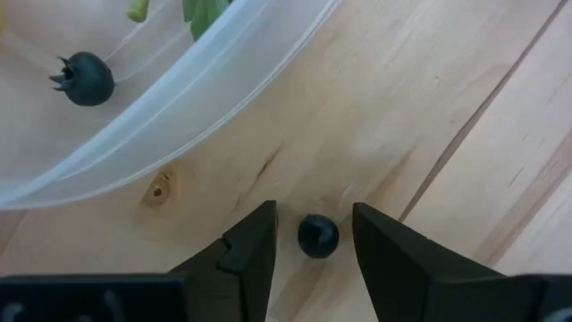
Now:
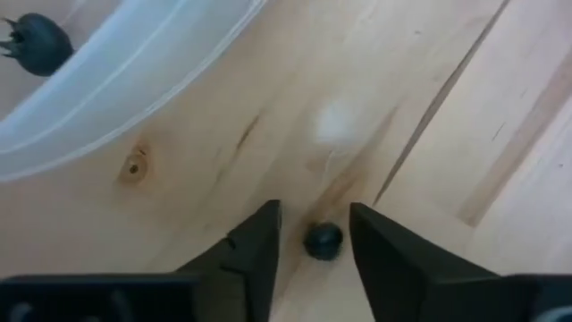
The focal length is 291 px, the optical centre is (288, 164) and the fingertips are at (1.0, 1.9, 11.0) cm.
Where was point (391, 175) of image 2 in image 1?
[405, 215]
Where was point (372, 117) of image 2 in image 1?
[387, 157]
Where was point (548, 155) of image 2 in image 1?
[566, 204]
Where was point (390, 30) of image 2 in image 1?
[409, 75]
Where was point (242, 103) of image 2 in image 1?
[264, 136]
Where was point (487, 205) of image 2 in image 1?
[503, 248]
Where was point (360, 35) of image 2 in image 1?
[380, 79]
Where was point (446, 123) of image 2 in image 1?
[462, 167]
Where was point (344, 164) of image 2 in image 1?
[360, 198]
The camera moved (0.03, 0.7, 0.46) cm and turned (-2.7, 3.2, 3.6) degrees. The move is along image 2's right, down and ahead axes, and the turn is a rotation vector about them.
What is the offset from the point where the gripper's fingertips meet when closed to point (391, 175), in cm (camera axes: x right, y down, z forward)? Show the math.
Same point in image 1: (405, 215)
Lens distortion: small
Corrected for the turn = (405, 215) rotated by (2.7, -3.2, -3.6) degrees = (388, 193)
Shift in y = 193 - 175 = 18 px
Pixels from centre = 193 - 164 = 29 px
Depth = (focal length · move down - pixels from centre · move ahead) / shift = (291 · 0.7 - 29 · 0.46) / 18 = (203.7 - 13.34) / 18 = 190.36 / 18 = 10.6 cm
Right of the camera = (x - centre x) · depth / focal length = (391 - 288) · 10.6 / 291 = 3.8 cm
Down from the camera = (y - centre y) · depth / focal length = (175 - 164) · 10.6 / 291 = 0.4 cm
From the fingertips = (right, down, depth) - fingertips = (3.8, 0.4, 10.6) - (1.0, 1.9, 11.0) = (2.8, -1.5, -0.4) cm
Would closing now pinch that exact spot? maybe
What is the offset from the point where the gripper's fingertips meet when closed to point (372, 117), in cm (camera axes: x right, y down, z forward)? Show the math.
Same point in image 1: (387, 157)
Lens distortion: small
Corrected for the turn = (387, 157) rotated by (2.7, -3.2, -3.6) degrees = (368, 138)
Shift in y = 138 - 117 = 21 px
Pixels from centre = 138 - 164 = -26 px
Depth = (focal length · move down - pixels from centre · move ahead) / shift = (291 · 0.7 - (-26) · 0.46) / 21 = (203.7 - (-11.96)) / 21 = 215.66 / 21 = 10.3 cm
Right of the camera = (x - centre x) · depth / focal length = (372 - 288) · 10.3 / 291 = 3.0 cm
Down from the camera = (y - centre y) · depth / focal length = (117 - 164) · 10.3 / 291 = -1.7 cm
From the fingertips = (right, down, depth) - fingertips = (3.0, -1.7, 10.3) - (1.0, 1.9, 11.0) = (2.0, -3.6, -0.7) cm
Would closing now pinch that exact spot? no
